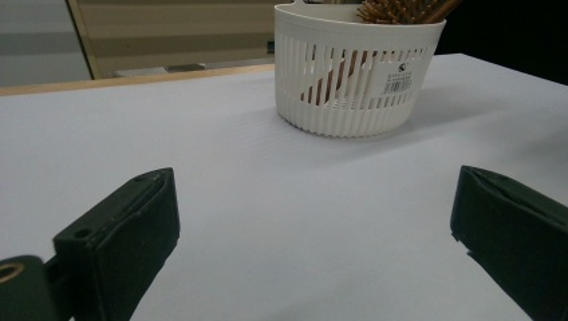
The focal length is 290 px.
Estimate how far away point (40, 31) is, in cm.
105.3
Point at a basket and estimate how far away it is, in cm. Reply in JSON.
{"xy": [348, 86], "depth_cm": 24.2}
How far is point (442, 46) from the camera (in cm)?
105.3
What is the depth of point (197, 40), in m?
1.346
